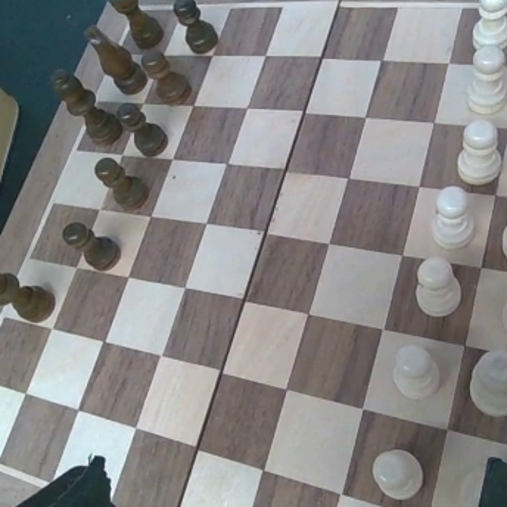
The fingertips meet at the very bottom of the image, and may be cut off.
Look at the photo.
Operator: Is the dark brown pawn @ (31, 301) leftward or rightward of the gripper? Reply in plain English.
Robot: Left, I think.
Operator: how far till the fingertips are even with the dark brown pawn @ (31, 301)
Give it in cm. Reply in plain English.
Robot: Looks like 15.5cm.
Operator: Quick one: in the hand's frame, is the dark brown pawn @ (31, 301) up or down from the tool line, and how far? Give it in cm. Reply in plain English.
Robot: It's 4.3cm down.
